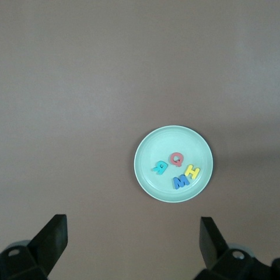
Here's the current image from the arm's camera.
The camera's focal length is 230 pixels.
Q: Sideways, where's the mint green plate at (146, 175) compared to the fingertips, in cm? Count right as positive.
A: 0.6
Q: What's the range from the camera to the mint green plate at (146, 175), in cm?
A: 59.5
